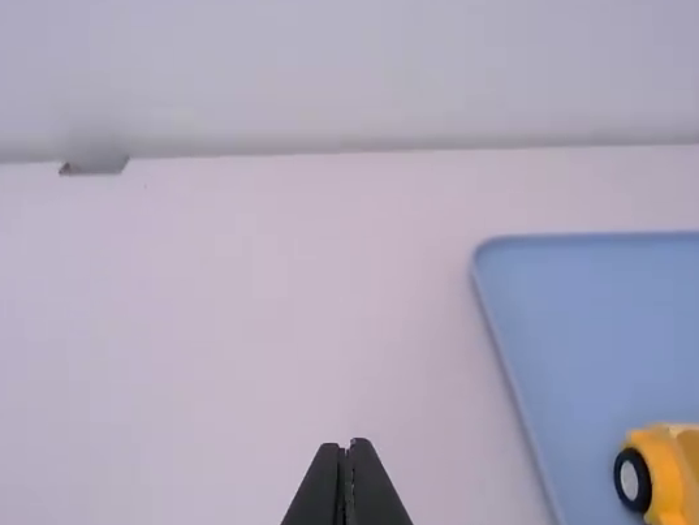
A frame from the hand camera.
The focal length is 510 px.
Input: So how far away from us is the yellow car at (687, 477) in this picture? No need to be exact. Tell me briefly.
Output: Its depth is about 21 centimeters.
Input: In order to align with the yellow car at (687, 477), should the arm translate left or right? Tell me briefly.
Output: It's right for the yellow car at (687, 477).
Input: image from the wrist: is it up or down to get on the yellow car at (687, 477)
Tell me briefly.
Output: Down, in the image.
